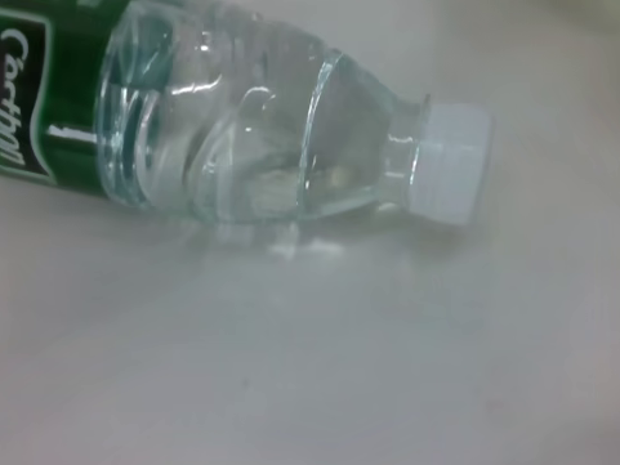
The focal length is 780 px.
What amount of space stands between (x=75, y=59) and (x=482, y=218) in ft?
0.406

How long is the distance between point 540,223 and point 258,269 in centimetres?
8.7

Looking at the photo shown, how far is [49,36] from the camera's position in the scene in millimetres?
197

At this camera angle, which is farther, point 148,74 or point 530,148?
point 530,148

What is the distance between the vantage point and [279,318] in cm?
22.8

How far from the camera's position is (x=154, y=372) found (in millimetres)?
223

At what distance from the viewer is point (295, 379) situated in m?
0.220

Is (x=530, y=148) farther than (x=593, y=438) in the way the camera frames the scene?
Yes

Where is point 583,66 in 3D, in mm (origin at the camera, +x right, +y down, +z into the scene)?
(91, -55, 258)

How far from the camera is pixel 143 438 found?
21.6 cm

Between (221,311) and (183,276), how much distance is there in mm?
16

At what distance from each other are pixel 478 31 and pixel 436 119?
3.14 inches

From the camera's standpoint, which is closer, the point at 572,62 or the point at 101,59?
the point at 101,59

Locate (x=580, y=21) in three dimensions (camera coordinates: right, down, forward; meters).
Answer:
(0.093, -0.073, 0.265)

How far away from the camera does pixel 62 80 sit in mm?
197

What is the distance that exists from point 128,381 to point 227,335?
30mm

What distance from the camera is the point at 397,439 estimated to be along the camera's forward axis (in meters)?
0.211

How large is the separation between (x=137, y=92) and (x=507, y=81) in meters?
0.124

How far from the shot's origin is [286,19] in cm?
27.2

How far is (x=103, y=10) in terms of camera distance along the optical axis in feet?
0.660

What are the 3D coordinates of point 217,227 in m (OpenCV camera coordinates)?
(-0.028, -0.002, 0.241)
